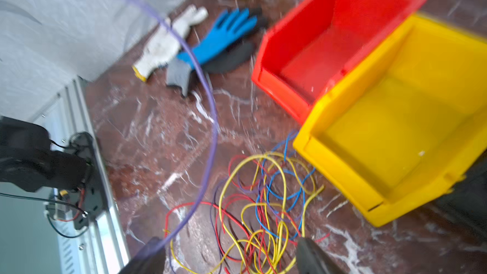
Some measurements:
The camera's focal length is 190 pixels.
Q1. Robot, how far are your fingertips from the blue glove in inches?
A1. 14.9 in

Q2. To get my fingers lined up with the yellow plastic bin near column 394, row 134, which way and how far do I move sideways in inches?
A2. right by 8.2 in

Q3. Along the direction of approach, how far does the yellow plastic bin lie ahead of the tips in inches?
A3. 6.1 in

